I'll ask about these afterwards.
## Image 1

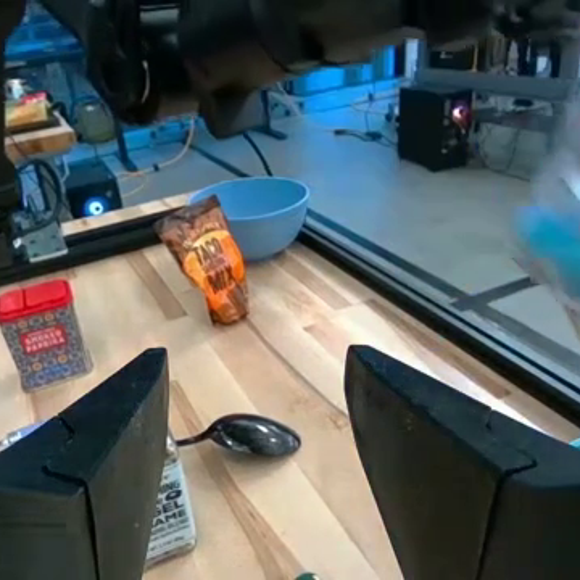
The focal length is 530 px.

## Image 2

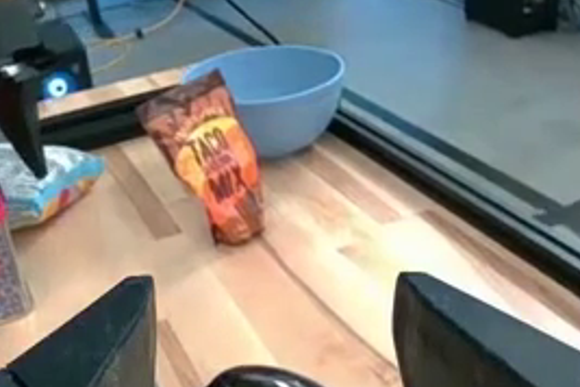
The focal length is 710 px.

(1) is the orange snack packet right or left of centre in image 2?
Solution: Left
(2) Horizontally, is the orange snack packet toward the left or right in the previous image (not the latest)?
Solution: Left
